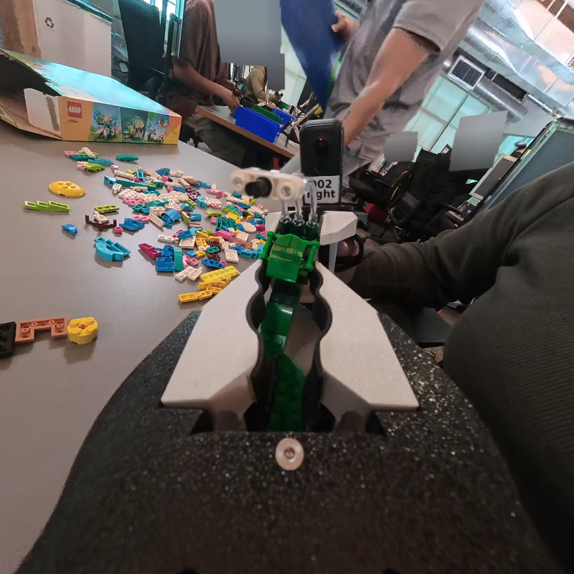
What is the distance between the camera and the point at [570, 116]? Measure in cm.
436.8

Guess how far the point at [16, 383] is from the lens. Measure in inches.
5.4

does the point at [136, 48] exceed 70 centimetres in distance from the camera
Yes

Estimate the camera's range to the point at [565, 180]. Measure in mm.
243

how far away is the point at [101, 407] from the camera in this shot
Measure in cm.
14.5

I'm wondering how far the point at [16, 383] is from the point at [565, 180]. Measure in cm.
47.6

